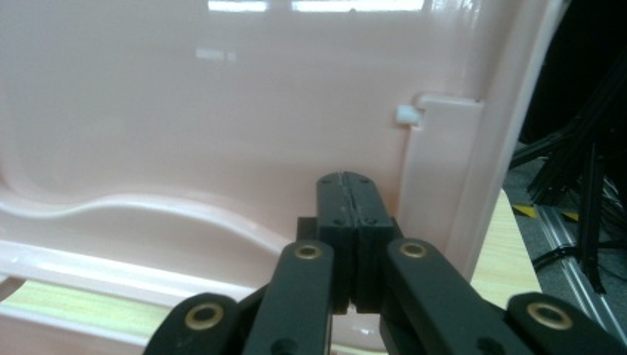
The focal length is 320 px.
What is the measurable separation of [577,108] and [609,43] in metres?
0.209

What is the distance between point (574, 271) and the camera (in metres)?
0.957

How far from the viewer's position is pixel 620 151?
1.032m

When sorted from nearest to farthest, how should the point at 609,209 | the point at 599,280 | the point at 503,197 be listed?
the point at 503,197 → the point at 599,280 → the point at 609,209

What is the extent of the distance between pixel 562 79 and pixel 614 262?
0.589 m

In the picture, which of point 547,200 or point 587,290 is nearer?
point 587,290

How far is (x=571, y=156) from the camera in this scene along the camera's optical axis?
1.005 metres

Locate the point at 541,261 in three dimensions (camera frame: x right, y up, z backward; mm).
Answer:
(696, -254, -968)

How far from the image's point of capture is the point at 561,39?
938 mm

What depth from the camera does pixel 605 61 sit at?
3.032 ft

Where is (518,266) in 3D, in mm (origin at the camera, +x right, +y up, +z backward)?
(182, -79, -283)

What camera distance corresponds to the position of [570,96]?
1.024m

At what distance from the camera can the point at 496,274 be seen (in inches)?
10.96

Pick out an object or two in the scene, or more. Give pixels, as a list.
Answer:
- lid (224,111)

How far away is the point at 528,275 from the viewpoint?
0.277 meters

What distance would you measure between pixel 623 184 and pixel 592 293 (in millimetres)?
402

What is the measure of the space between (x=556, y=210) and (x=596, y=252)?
211 millimetres
